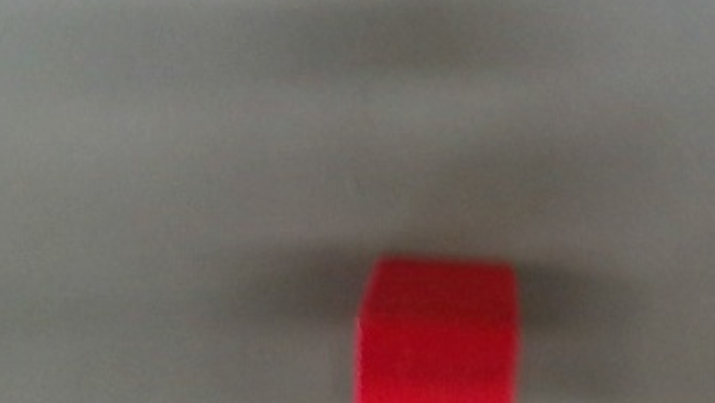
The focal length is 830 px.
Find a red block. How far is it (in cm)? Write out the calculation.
Position in the image: (437, 339)
Edge pixels: (355, 357), (515, 366)
Span in pixels = sqrt((515 - 355)**2 + (366 - 357)**2) = 160 px
Real span ~ 4.8 cm
Distance = focal length * real span / span in pixels = 830 * 4.8 / 160 = 24.9 cm
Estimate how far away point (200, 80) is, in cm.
28.5
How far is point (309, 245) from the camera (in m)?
0.301
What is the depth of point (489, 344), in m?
0.251
